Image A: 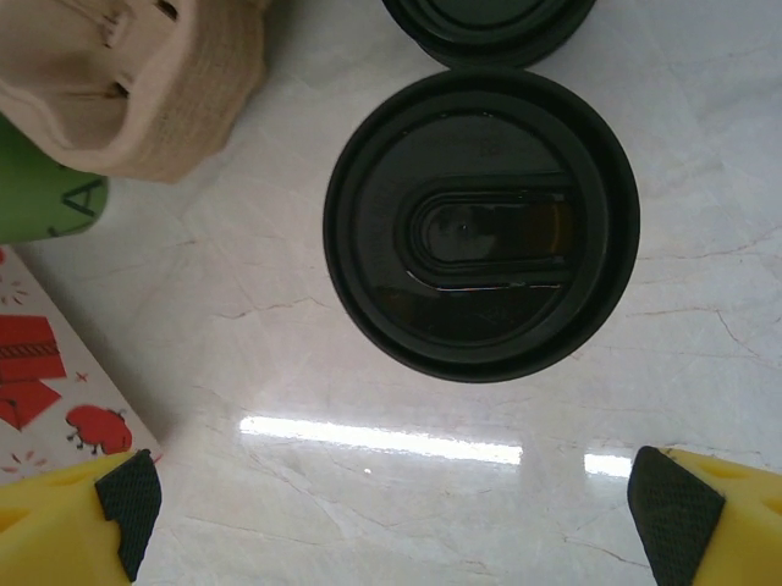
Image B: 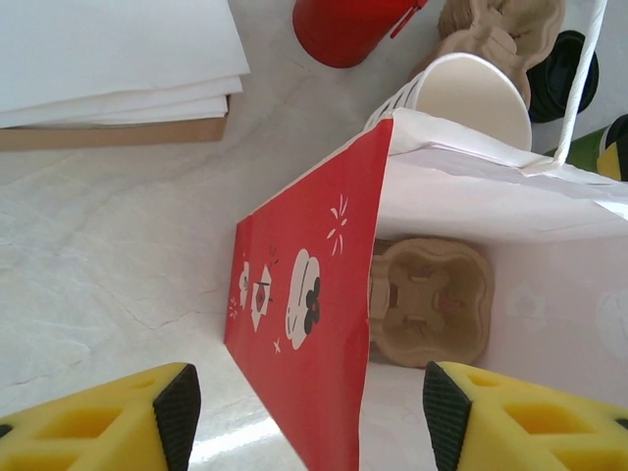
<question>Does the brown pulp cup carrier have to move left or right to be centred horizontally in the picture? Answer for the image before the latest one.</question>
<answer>right</answer>
